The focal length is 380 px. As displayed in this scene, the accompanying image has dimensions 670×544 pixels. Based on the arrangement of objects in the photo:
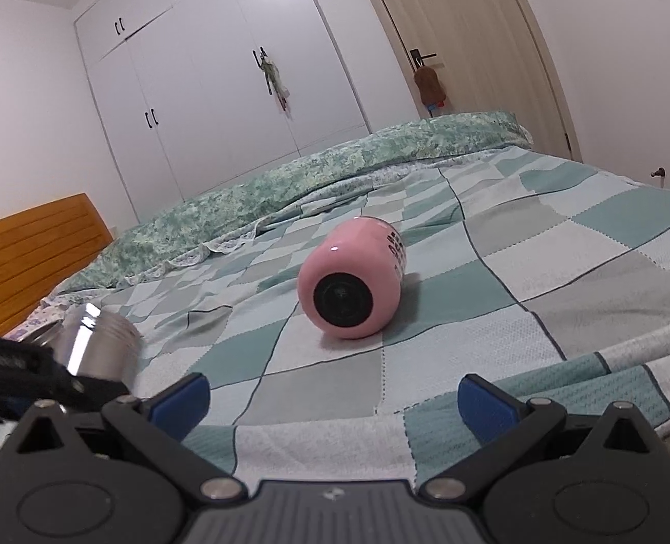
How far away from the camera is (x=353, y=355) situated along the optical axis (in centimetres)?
27.9

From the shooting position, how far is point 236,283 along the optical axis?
646 millimetres

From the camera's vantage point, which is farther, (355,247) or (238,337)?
(238,337)

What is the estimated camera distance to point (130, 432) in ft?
0.228

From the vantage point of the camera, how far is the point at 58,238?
66.52 inches

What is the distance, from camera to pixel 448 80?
1.949 meters

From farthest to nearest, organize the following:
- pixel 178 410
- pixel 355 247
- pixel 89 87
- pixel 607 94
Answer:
1. pixel 89 87
2. pixel 607 94
3. pixel 355 247
4. pixel 178 410

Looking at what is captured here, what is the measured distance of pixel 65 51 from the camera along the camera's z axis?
6.358 ft

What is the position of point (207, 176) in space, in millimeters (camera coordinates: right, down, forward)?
(-829, -626, 2340)

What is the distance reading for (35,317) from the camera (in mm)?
1096

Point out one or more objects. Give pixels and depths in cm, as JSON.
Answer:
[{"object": "pink cup", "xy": [349, 277], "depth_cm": 28.4}, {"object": "green quilt", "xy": [334, 162], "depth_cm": 107.9}]

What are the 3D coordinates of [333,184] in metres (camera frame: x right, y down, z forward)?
(-0.004, -0.242, 1.040)

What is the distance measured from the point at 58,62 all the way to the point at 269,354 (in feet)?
9.575

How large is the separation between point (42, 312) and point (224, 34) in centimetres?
191.2

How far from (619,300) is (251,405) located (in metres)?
0.255

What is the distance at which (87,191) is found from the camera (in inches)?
81.70

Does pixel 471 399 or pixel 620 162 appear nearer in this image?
pixel 471 399

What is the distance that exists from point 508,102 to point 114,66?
104.59 inches
